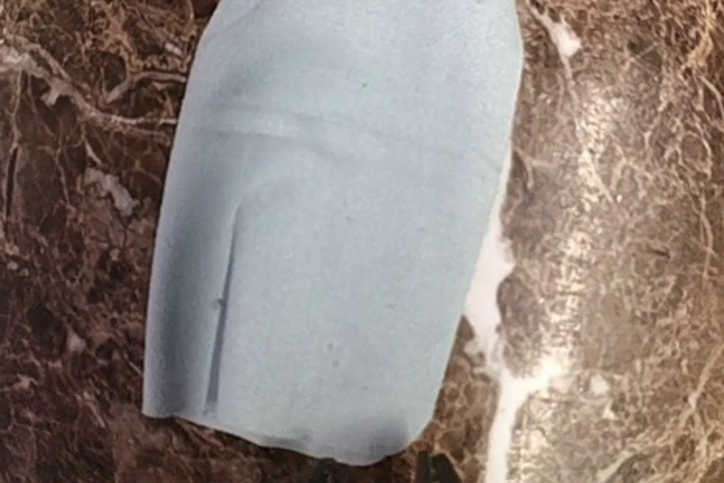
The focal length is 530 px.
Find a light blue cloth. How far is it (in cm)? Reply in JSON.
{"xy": [341, 146], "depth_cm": 11.2}
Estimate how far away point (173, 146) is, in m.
0.113
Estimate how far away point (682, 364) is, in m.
0.107
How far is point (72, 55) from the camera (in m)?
0.116
